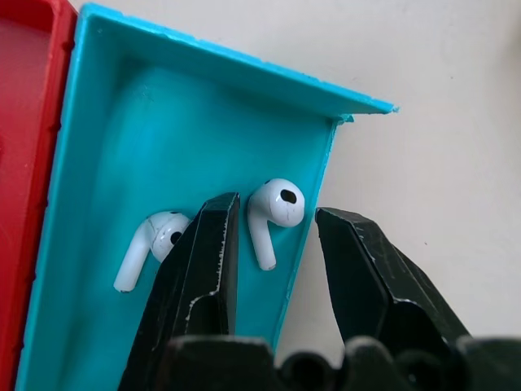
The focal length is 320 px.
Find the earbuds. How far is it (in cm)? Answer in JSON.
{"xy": [276, 203], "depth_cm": 9.3}
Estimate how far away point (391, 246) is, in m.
0.07
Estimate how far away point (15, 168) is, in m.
0.09
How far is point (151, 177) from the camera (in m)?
0.10
